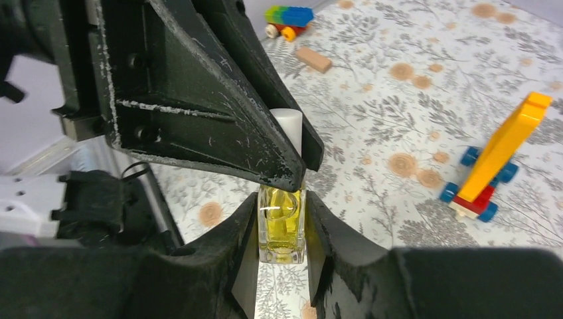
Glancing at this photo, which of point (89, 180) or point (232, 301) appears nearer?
point (232, 301)

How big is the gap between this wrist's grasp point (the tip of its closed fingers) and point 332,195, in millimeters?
286

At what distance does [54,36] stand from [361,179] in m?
0.384

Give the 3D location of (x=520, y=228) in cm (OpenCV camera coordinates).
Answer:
(29.2, 8.2, 35.2)

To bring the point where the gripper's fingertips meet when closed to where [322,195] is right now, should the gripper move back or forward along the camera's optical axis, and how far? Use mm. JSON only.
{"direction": "forward", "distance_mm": 279}

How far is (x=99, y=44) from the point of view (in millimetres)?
106

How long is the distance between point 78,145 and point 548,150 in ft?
2.682

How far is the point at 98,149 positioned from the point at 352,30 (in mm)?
564

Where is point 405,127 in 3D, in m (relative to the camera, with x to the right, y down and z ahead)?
(0.191, -0.056, 0.449)

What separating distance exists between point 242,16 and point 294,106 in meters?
0.048

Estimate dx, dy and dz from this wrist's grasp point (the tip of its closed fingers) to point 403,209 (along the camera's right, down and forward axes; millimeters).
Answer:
(165, 45, 244)

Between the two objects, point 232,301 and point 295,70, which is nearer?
point 232,301

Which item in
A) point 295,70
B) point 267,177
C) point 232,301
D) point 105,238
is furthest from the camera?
point 295,70

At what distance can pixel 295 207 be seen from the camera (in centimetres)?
12.0

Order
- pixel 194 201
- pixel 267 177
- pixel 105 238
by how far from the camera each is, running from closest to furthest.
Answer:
pixel 267 177, pixel 105 238, pixel 194 201

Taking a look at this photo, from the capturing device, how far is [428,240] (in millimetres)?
369

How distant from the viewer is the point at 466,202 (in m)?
0.338

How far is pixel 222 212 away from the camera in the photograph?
45.1cm

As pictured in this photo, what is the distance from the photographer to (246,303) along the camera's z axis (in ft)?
0.292

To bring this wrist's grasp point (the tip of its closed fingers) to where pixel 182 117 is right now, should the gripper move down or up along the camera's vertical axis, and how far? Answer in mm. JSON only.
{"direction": "up", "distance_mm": 37}

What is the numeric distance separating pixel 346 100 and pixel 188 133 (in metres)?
0.415

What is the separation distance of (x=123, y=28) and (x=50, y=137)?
0.657 metres

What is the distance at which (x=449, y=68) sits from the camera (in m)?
0.481

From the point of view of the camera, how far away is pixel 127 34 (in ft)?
0.358

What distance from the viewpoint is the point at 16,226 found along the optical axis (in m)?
0.309

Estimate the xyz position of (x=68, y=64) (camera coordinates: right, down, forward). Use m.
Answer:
(-0.086, -0.039, 0.112)
